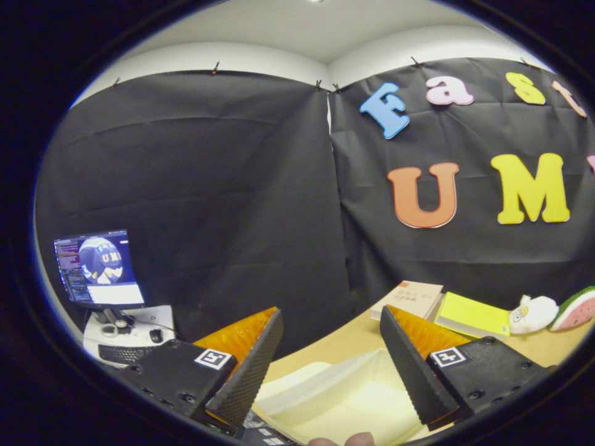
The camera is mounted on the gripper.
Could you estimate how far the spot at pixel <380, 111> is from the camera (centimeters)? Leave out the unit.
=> 89.1
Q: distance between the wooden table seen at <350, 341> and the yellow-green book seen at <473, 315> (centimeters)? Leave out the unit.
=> 38.2
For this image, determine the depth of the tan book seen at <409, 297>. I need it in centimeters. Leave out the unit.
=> 48.8
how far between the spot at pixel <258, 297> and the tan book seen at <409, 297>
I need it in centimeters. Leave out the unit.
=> 61.7
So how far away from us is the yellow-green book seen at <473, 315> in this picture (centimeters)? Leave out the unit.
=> 31.6
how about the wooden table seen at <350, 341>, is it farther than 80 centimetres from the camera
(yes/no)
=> No.
